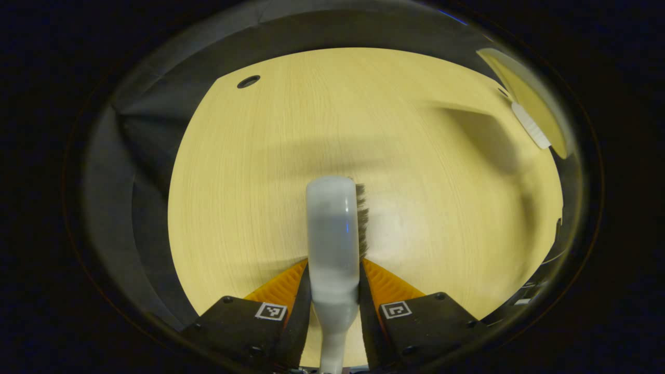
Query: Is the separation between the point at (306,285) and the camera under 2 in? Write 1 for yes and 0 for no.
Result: 0
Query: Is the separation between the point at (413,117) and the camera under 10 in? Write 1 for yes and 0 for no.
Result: 1
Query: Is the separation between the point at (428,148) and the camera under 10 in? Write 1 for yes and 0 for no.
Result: 1
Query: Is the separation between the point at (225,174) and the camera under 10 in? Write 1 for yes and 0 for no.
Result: 1
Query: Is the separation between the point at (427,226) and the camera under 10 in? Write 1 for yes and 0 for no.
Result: 1
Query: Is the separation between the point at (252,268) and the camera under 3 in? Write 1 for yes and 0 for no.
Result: 0
